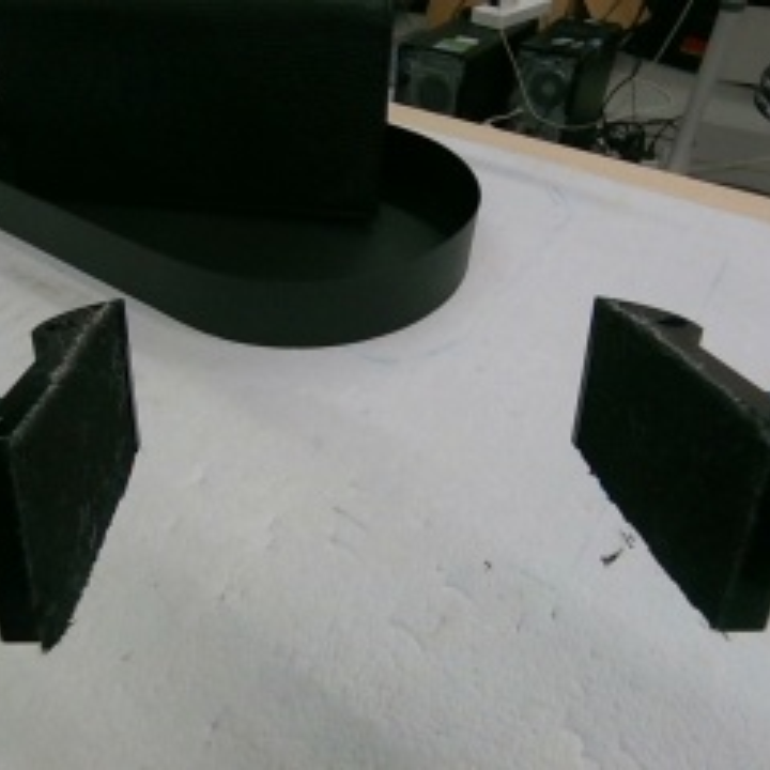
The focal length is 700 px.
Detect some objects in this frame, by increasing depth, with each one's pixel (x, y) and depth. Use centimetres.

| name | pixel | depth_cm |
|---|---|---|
| black box | [463, 68] | 145.9 |
| black box | [566, 68] | 151.6 |

